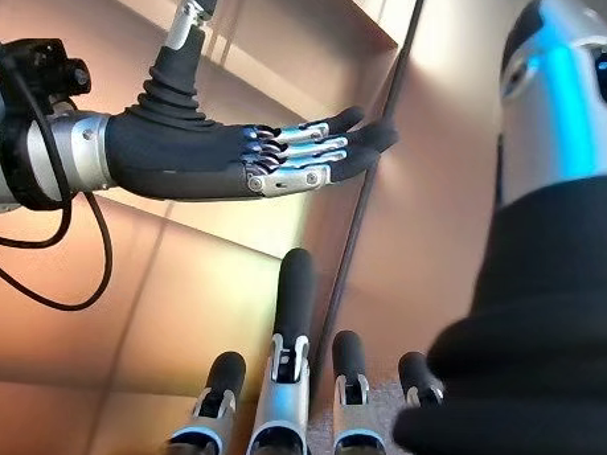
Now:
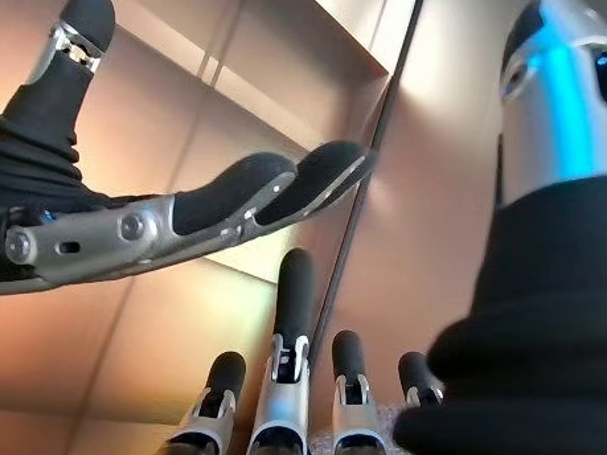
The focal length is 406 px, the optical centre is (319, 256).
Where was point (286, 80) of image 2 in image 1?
[294, 56]
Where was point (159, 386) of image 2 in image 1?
[180, 361]
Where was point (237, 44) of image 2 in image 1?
[245, 20]
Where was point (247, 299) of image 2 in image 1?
[262, 277]
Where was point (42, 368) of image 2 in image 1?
[70, 344]
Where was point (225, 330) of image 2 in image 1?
[241, 311]
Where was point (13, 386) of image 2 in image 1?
[44, 362]
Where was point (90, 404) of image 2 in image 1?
[117, 377]
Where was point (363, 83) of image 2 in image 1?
[372, 57]
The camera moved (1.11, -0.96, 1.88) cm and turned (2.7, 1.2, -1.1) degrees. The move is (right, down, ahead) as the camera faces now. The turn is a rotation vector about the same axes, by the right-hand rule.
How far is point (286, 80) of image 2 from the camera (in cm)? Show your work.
Same point in image 1: (294, 56)
Lens distortion: small
With the camera's turn undone = (294, 56) rotated by (-2.7, -1.2, 1.1) degrees = (290, 78)
Parallax in x = 290 - 286 = 4 px, too small to triangulate
Depth ~ 121.1 cm
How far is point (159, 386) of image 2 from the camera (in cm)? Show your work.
Same point in image 1: (180, 361)
Lens distortion: small
With the camera's turn undone = (180, 361) rotated by (-2.7, -1.2, 1.1) degrees = (166, 380)
Parallax in x = 166 - 159 = 7 px, too small to triangulate
Depth ~ 105.3 cm
